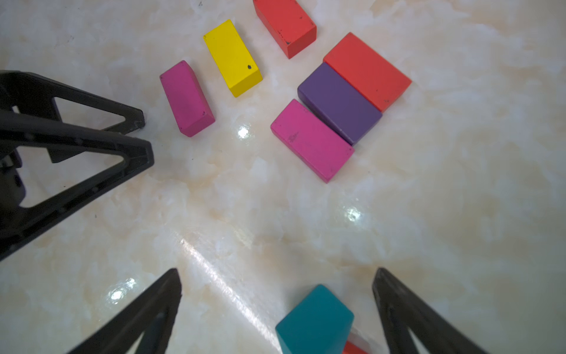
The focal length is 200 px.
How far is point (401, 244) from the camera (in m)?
0.137
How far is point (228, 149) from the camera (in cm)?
17.3
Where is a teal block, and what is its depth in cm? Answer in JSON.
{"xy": [313, 331], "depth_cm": 11.7}
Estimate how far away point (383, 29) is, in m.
0.166
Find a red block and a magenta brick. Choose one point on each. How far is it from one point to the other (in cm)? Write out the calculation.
Red block: pixel (354, 60), depth ≈ 15.1 cm
Magenta brick: pixel (183, 91), depth ≈ 17.4 cm
Offset in the image plane ≈ 14.2 cm
Depth offset = 17.4 - 15.1 = 2.3 cm
Distance = sqrt(offset in the image plane^2 + depth offset^2) = sqrt(14.2^2 + 2.3^2) = 14.4 cm
